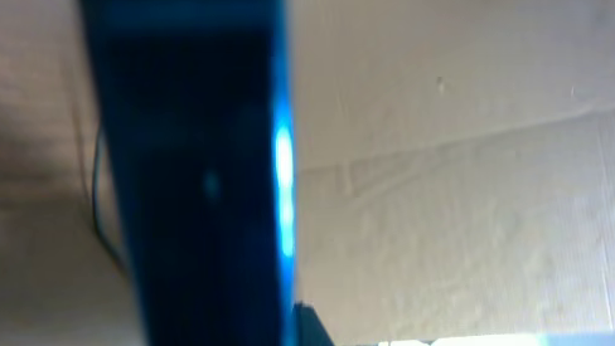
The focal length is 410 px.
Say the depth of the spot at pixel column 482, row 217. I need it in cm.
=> 83.4 cm
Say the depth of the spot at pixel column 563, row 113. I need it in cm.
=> 78.4 cm
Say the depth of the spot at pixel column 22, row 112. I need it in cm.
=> 28.6 cm
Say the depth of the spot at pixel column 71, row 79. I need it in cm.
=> 34.2 cm
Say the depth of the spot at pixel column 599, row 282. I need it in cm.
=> 79.9 cm
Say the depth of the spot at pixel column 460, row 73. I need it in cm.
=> 81.6 cm
